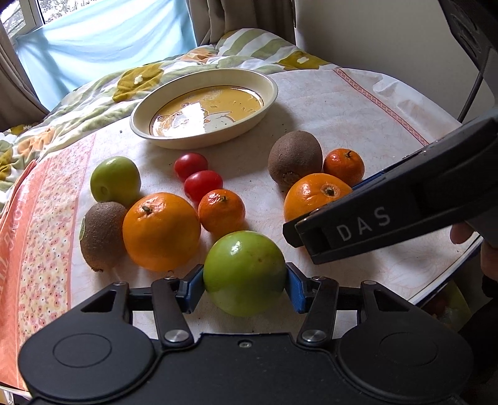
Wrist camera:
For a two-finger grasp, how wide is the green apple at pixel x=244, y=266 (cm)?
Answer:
5cm
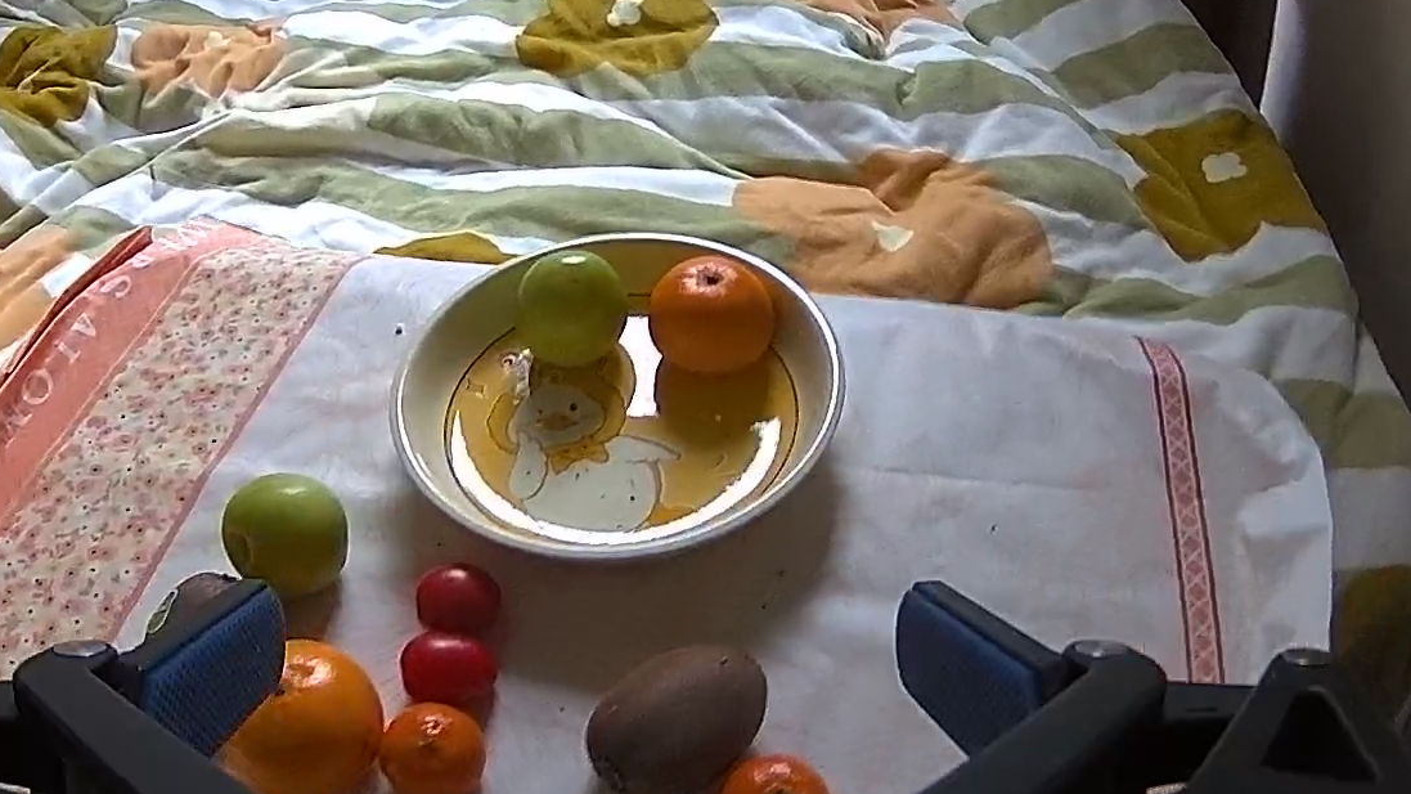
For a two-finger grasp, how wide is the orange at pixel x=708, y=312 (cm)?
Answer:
6cm
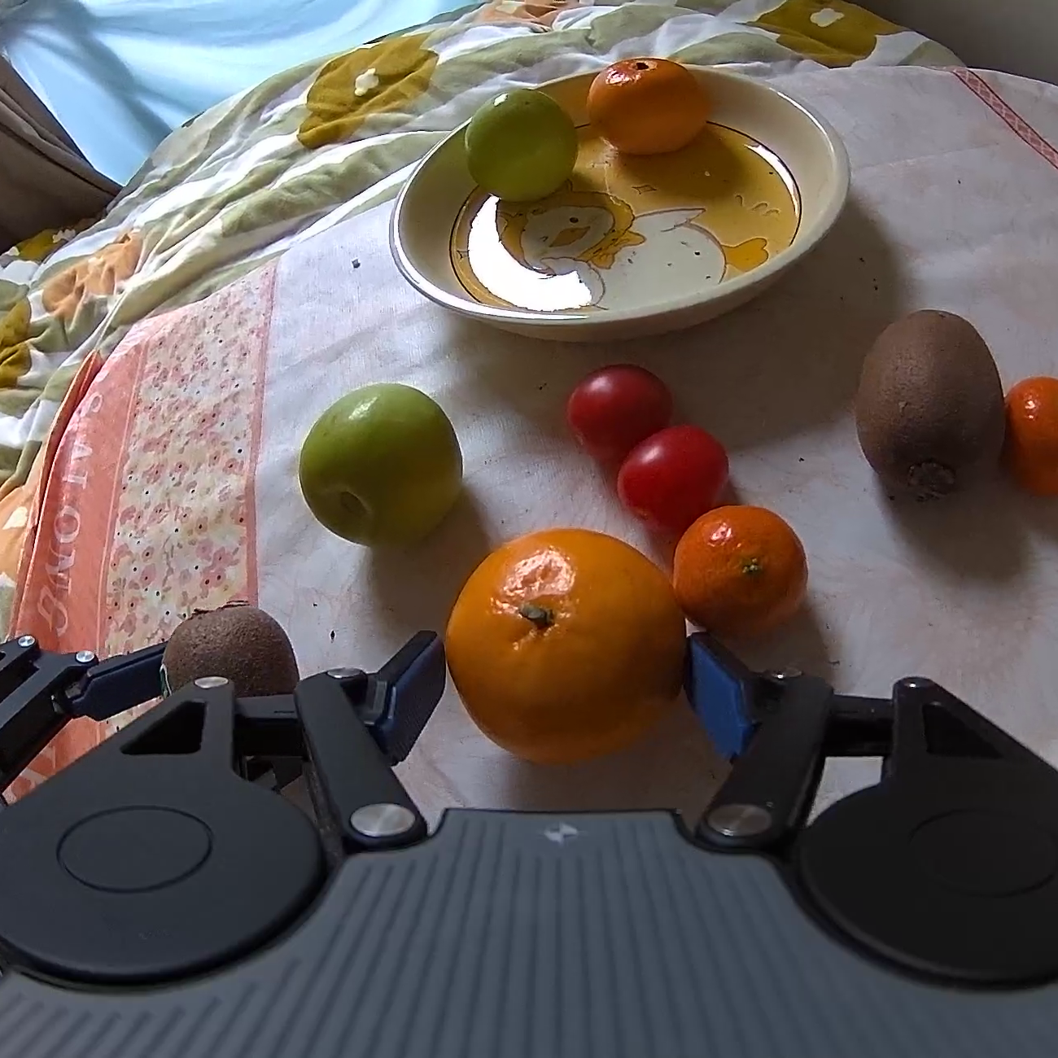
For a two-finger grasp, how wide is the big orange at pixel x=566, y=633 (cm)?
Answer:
5cm
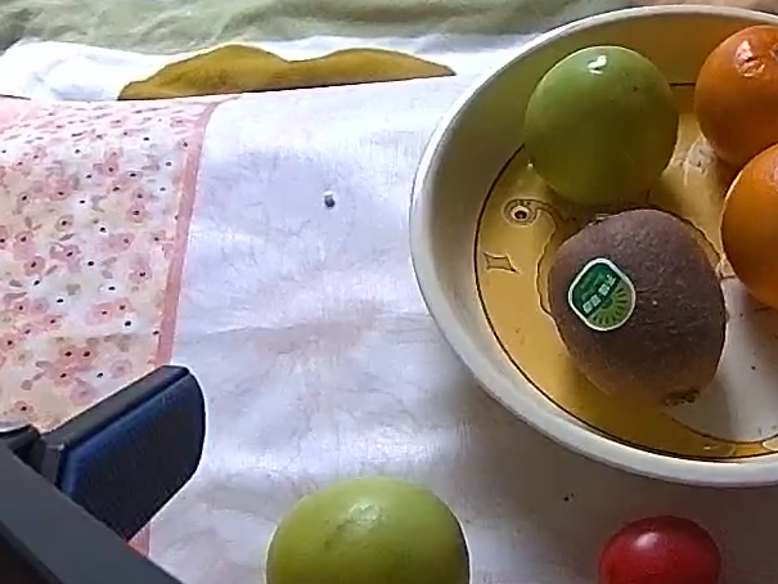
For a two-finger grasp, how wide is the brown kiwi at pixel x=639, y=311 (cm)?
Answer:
5cm
